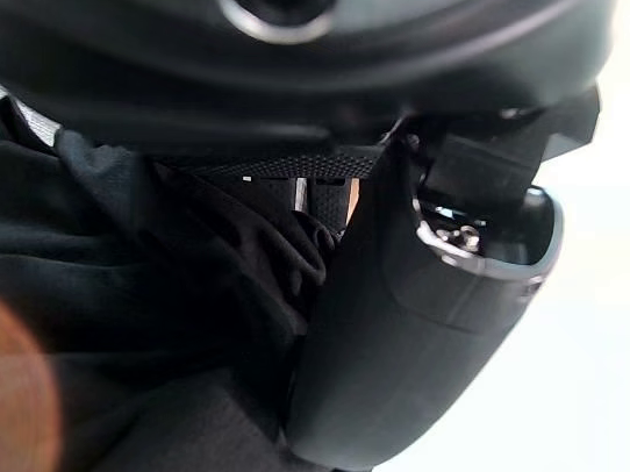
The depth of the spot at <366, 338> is 8 cm.
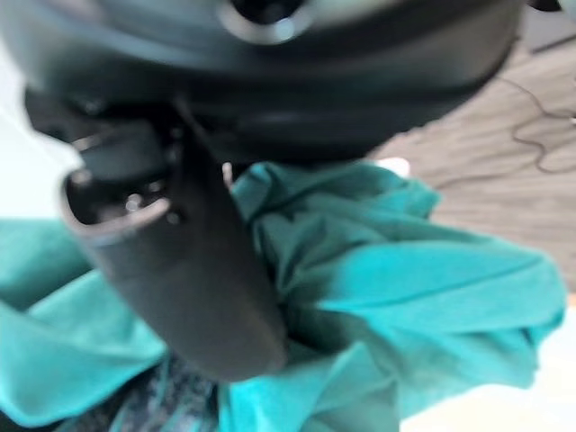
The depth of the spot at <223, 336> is 8 cm.
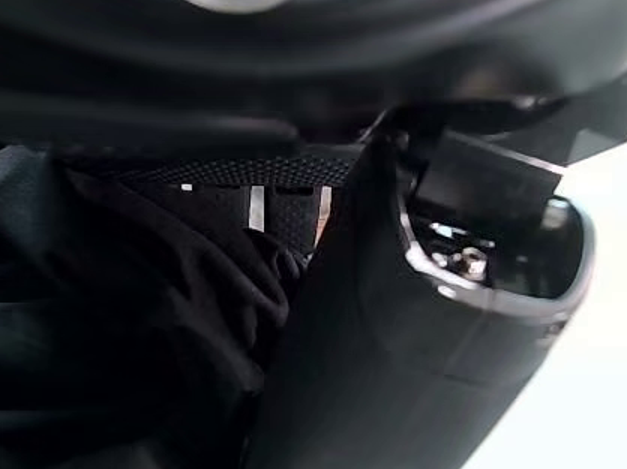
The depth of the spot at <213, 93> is 6 cm.
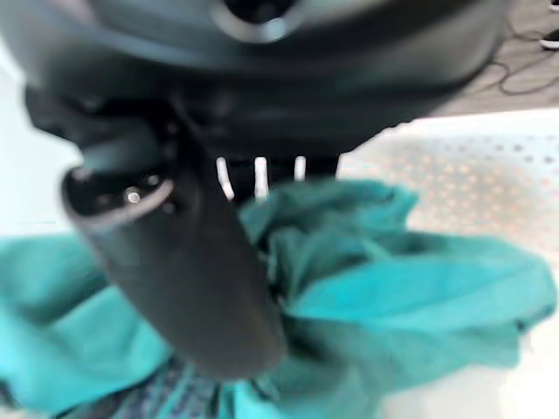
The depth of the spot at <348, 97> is 6 cm.
